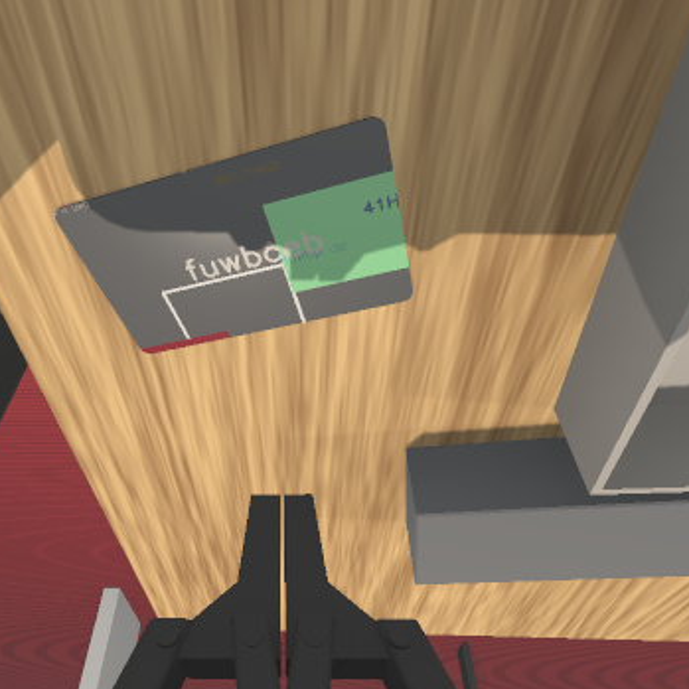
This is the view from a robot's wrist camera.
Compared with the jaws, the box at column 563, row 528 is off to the right.
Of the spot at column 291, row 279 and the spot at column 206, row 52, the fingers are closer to the spot at column 291, row 279.
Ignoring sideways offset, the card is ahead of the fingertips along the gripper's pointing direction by 6cm.
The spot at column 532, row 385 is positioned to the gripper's right.
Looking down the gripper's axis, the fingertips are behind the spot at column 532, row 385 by 6cm.
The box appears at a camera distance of 19cm.
